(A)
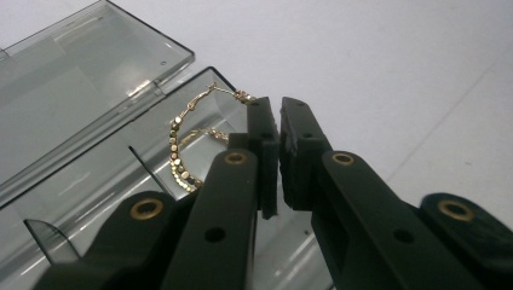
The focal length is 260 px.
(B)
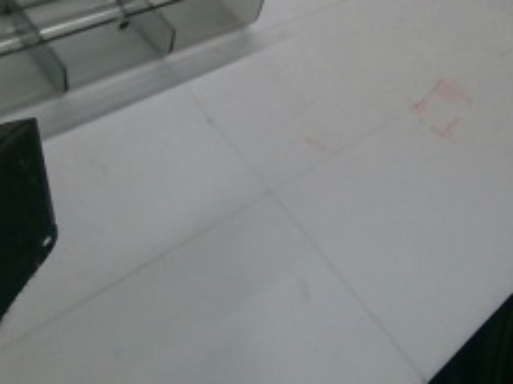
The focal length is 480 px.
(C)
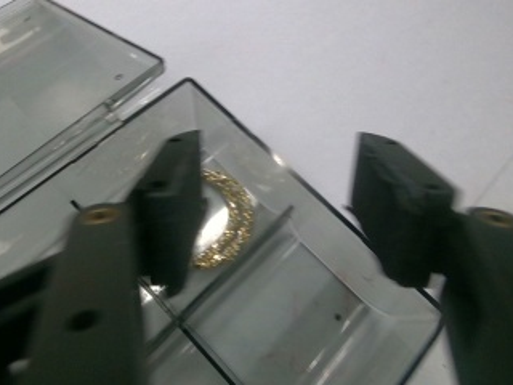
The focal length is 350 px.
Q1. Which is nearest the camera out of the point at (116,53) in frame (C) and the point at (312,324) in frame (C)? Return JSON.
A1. {"answer": "point at (312,324) in frame (C)"}

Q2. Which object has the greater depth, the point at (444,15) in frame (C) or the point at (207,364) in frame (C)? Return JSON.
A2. {"answer": "point at (444,15) in frame (C)"}

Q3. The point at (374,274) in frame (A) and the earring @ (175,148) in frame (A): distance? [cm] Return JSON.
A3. {"answer_cm": 13.9}

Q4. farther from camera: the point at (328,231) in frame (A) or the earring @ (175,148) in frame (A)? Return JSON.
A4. {"answer": "earring @ (175,148) in frame (A)"}

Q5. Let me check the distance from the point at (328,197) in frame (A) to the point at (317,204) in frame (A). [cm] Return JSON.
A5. {"answer_cm": 1.2}

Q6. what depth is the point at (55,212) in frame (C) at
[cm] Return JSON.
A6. {"answer_cm": 14.1}

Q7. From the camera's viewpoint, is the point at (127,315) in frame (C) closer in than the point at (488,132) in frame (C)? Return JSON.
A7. {"answer": true}

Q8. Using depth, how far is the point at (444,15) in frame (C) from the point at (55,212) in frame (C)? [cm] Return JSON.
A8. {"answer_cm": 24.9}

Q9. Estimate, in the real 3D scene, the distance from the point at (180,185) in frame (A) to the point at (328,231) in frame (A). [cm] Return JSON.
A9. {"answer_cm": 10.7}

